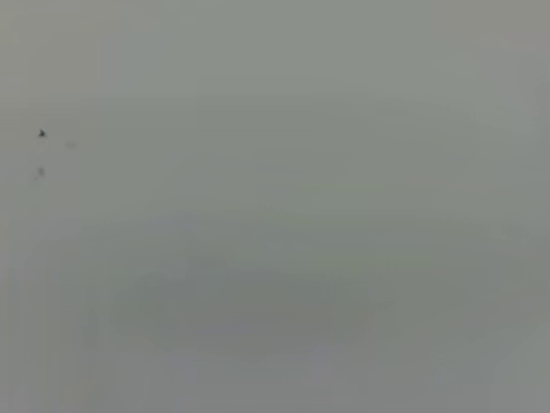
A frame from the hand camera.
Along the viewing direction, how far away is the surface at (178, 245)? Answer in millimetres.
522 millimeters.
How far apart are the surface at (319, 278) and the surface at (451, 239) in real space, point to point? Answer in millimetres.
65 millimeters.
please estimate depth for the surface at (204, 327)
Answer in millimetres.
502 millimeters.
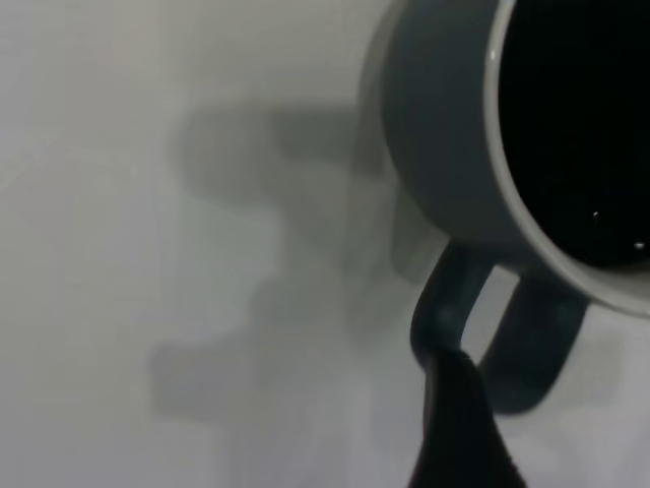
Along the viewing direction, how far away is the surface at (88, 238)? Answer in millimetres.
207 millimeters.
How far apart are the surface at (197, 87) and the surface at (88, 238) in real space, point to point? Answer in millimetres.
61 millimeters.
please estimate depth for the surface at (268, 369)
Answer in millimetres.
217 millimeters.
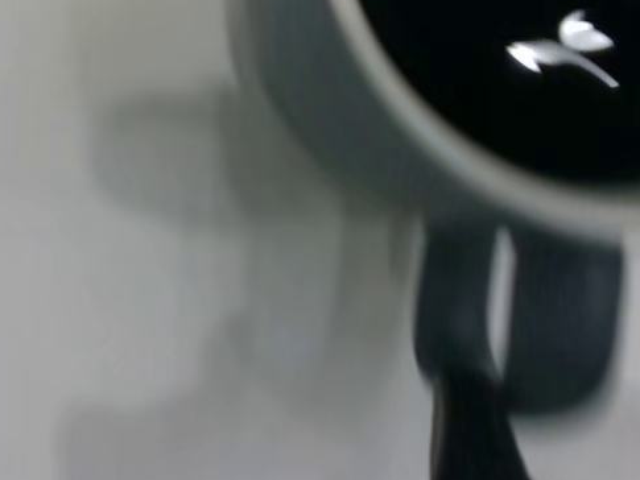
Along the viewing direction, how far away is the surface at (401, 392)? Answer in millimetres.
199 millimeters.
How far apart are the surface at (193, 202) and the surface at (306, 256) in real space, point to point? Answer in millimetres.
30 millimeters.
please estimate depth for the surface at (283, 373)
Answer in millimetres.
197 millimeters.
